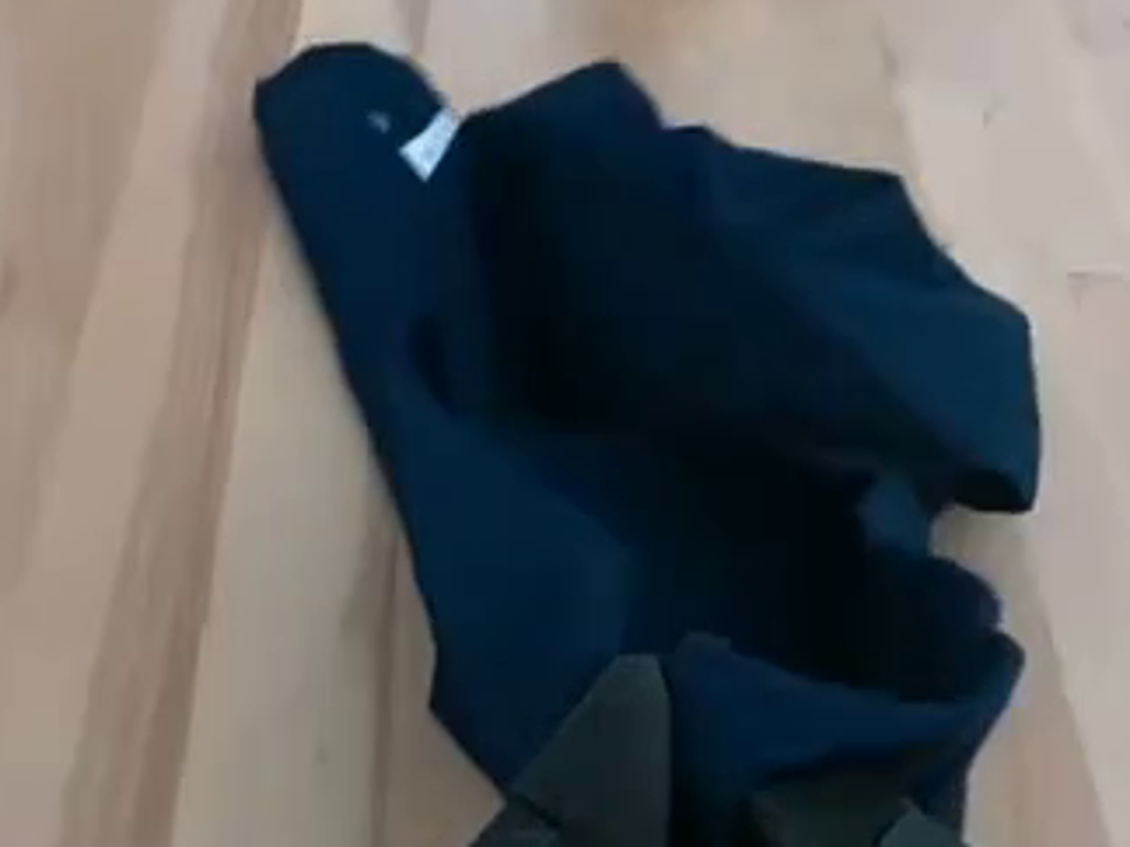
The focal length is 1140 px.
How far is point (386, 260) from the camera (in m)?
0.347
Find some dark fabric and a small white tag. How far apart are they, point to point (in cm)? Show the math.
Dark fabric: pixel (690, 379), depth ≈ 32.8 cm
Small white tag: pixel (428, 148), depth ≈ 37.6 cm
Difference in the image plane ≈ 11.6 cm
Depth difference = 37.6 - 32.8 = 4.8 cm
Total distance = √(difference in the image plane² + depth difference²) = √(11.6² + 4.8²) = 12.6 cm
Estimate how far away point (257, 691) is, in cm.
27.9
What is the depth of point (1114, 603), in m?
0.337
